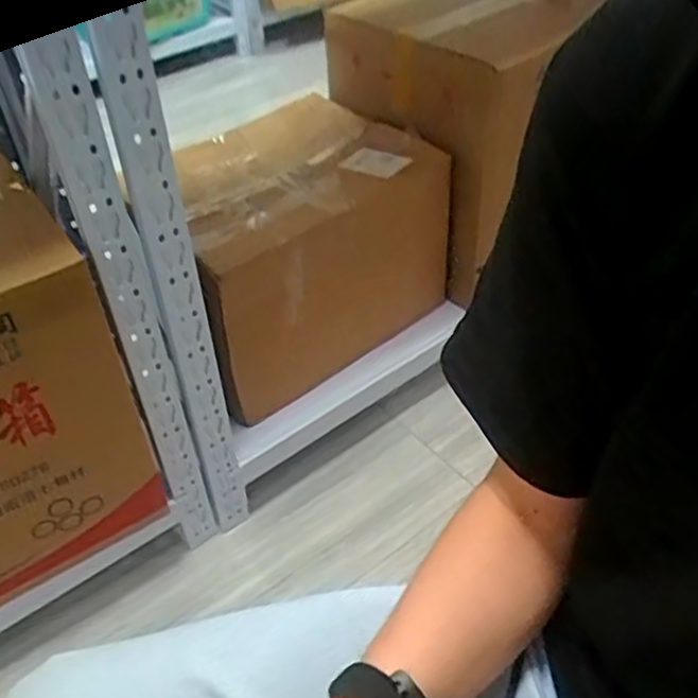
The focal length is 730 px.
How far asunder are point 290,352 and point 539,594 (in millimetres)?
733

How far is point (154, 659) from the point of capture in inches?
19.71

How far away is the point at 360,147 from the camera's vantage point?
1166 millimetres

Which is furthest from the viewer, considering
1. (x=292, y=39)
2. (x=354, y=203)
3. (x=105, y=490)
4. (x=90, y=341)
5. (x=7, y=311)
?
(x=292, y=39)

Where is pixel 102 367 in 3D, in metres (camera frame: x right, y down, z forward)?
(-0.302, 0.023, 0.895)

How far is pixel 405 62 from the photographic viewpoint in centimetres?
119.2

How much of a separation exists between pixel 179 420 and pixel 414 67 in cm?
68.1

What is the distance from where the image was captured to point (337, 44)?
1146 millimetres

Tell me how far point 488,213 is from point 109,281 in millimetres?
639

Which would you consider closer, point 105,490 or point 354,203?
point 105,490

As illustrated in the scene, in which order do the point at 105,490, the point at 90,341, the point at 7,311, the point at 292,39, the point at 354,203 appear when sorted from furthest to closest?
1. the point at 292,39
2. the point at 354,203
3. the point at 105,490
4. the point at 90,341
5. the point at 7,311

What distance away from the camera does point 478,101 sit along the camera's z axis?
107.7 centimetres

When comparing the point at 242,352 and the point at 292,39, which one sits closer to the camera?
the point at 242,352

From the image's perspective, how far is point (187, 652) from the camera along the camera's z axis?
0.497 m

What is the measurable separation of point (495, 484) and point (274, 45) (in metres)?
2.226

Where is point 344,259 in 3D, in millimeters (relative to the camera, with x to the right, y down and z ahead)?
(-7, -138, 1129)

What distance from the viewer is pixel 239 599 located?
1.136 metres

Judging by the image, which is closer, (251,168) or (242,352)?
(242,352)

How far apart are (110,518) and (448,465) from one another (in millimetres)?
575

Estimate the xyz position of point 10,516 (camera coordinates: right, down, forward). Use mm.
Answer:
(-438, 216, 944)

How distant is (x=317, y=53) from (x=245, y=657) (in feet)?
8.106

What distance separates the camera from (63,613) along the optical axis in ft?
3.646

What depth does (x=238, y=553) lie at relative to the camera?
1.188m
